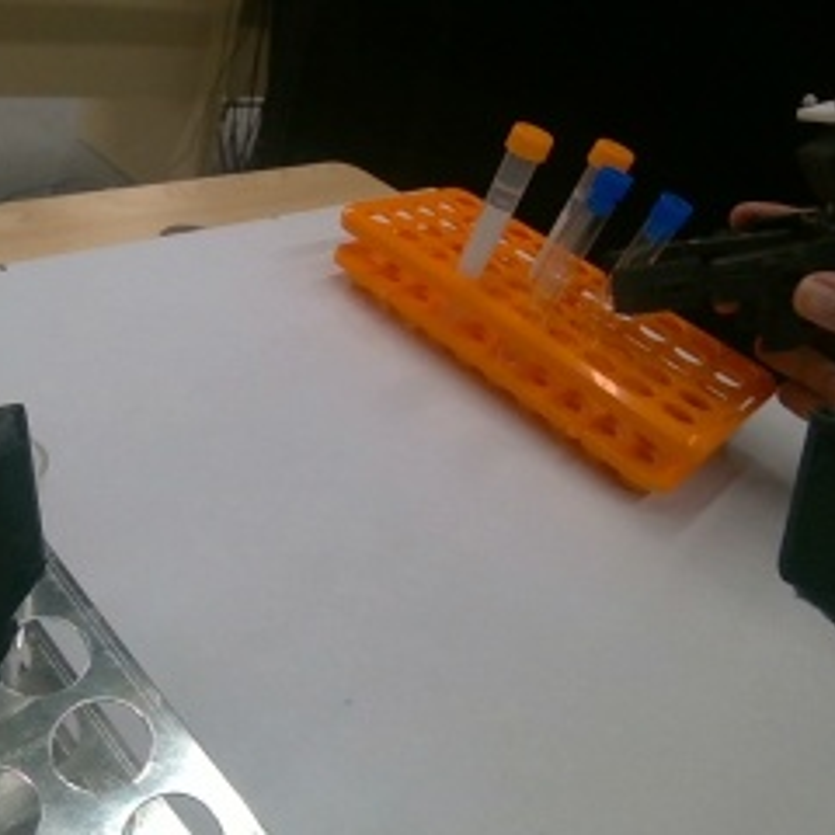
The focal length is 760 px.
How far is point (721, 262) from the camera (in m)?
0.36
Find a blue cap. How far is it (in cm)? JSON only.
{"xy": [610, 182], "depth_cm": 35.5}
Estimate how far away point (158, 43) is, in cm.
162.9
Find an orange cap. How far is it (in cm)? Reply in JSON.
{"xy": [527, 144], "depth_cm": 36.9}
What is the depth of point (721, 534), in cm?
37.5
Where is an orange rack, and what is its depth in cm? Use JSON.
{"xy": [634, 384], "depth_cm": 37.6}
